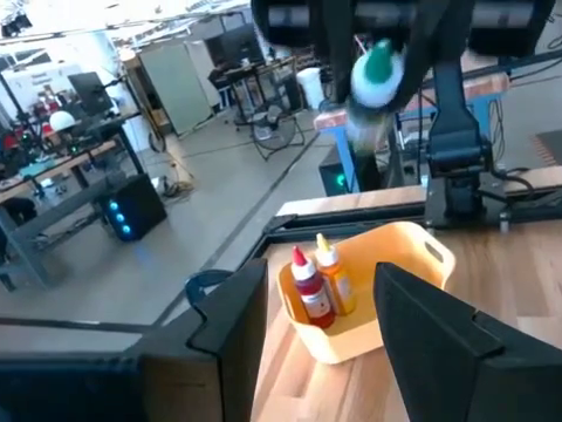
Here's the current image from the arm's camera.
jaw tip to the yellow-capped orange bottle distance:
38.3 cm
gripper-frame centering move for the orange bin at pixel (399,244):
13.8 cm to the right / 16.7 cm down
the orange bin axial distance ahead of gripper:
39.3 cm
